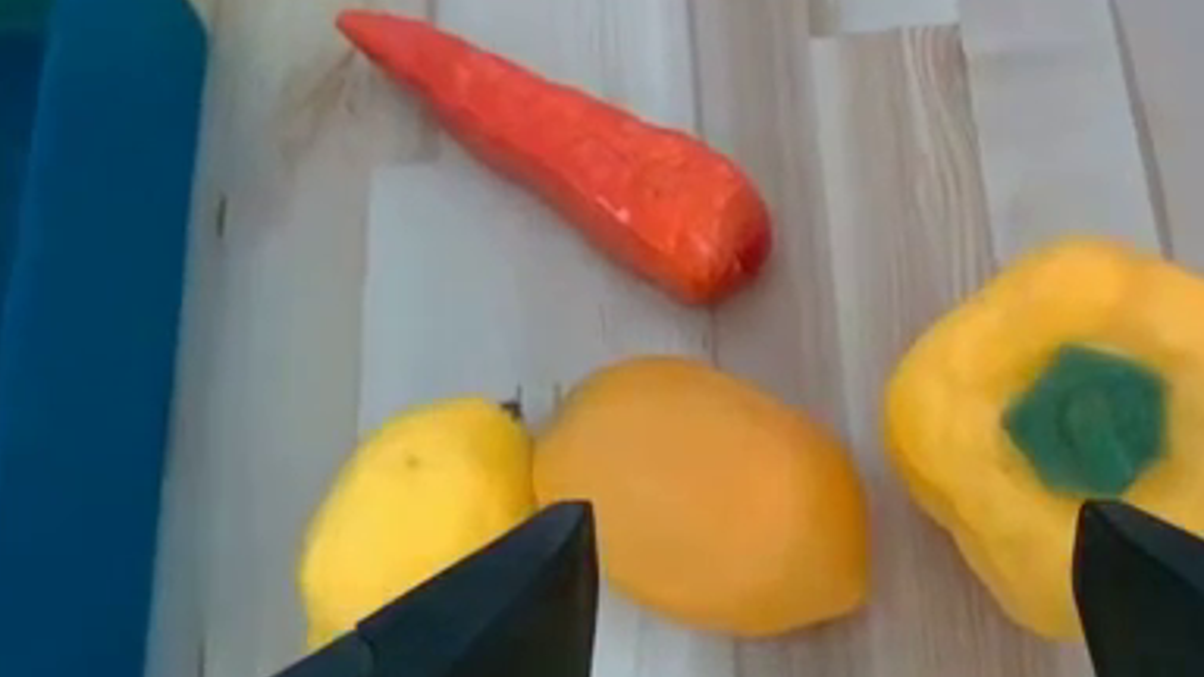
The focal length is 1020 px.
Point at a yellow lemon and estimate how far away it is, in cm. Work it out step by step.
Position in the image: (415, 515)
Endpoints: (300, 567), (526, 427)
Size in pixels = √((526 − 300)² + (567 − 427)²) = 266 px
True size ≈ 5.8 cm
Distance from the camera = focal length × true size ÷ size in pixels = 1020 × 5.8 ÷ 266 = 22.2 cm
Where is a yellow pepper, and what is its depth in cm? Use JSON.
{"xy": [1095, 418], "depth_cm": 18.5}
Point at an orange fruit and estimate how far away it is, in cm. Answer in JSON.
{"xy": [707, 493], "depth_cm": 20.9}
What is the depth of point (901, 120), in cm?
28.7
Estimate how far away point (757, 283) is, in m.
0.28
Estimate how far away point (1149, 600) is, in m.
0.09
